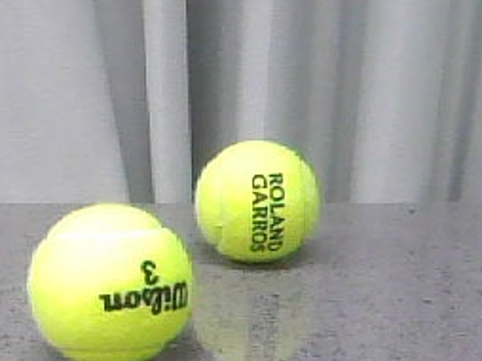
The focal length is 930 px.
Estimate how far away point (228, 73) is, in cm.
63.3
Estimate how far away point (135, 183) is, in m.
0.663
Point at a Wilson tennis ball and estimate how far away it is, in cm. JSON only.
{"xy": [111, 285], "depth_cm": 35.5}
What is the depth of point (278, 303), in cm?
46.5
